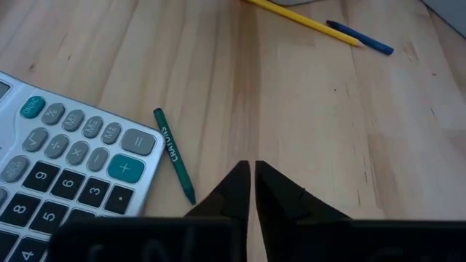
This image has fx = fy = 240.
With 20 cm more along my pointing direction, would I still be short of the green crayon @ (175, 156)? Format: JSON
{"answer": false}
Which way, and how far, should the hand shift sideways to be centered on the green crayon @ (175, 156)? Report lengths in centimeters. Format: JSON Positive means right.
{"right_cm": -5.8}
